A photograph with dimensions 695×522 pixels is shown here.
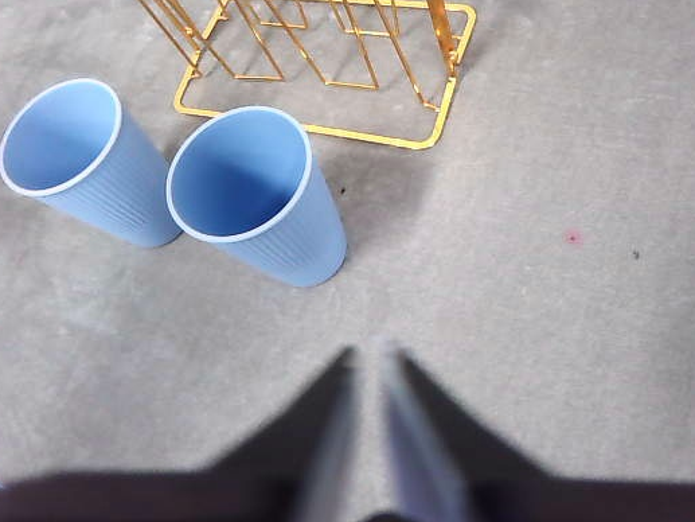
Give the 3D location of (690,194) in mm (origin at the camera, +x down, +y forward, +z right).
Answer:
(-40, 357, 208)

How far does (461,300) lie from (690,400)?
0.135m

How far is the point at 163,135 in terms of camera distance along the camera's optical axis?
0.501 metres

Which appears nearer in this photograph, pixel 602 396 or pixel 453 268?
pixel 602 396

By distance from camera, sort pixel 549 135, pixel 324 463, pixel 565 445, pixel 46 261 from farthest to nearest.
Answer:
pixel 46 261, pixel 549 135, pixel 565 445, pixel 324 463

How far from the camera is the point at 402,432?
0.330 feet

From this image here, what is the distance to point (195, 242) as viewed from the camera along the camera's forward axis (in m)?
0.452

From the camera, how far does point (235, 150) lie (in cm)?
36.8

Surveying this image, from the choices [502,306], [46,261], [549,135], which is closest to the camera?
[502,306]

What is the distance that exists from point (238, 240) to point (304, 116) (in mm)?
182

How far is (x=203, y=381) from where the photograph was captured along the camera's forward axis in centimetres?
40.6

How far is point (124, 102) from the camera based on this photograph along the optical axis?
527 mm

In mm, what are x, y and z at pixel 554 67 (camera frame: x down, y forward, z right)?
(-136, 418, 146)

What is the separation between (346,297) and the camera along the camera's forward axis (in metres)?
0.399

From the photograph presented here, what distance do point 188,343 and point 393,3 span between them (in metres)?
0.291

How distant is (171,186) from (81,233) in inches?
7.21

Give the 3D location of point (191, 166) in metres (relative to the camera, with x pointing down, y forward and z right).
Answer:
(-0.055, 0.354, -0.090)

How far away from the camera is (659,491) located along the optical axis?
5.7 cm

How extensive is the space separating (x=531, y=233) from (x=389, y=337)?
0.112 metres

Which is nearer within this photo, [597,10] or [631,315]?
[631,315]

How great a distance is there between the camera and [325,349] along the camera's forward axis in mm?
390

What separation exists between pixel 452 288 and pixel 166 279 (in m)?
0.207

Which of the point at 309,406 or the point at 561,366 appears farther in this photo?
the point at 561,366
